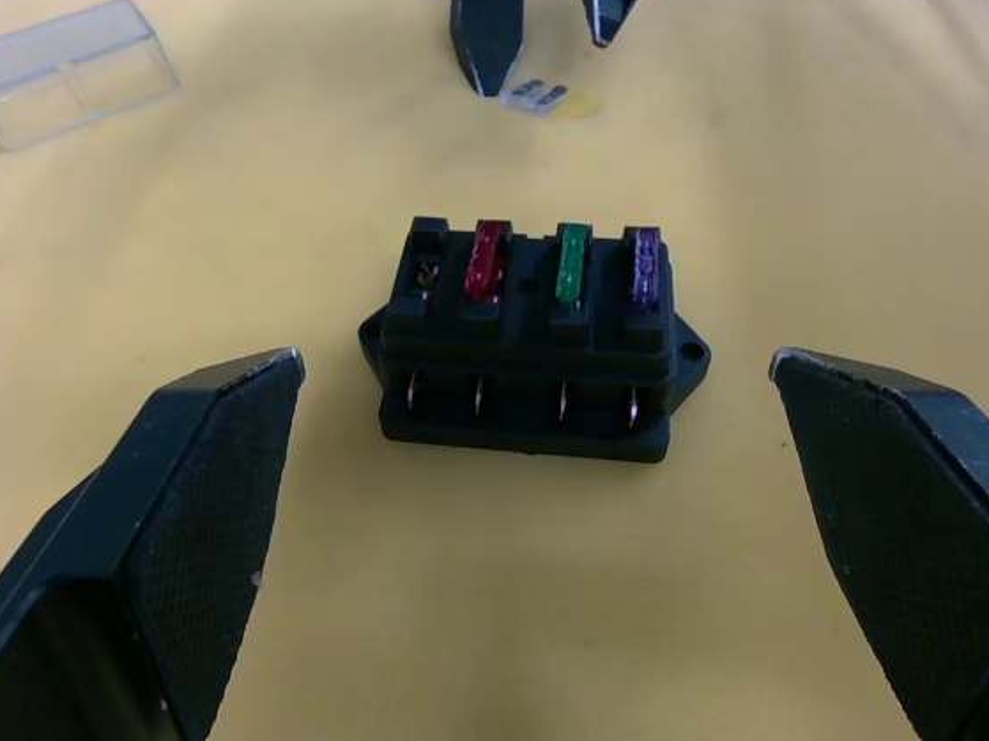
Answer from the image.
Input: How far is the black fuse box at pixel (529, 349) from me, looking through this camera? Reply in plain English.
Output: The z-distance from the camera to the black fuse box at pixel (529, 349) is 0.136 meters.
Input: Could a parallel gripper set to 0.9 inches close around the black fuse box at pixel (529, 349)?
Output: No.
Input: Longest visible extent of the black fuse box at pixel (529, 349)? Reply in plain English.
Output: In the real world, the longest dimension of the black fuse box at pixel (529, 349) is about 0.080 meters.
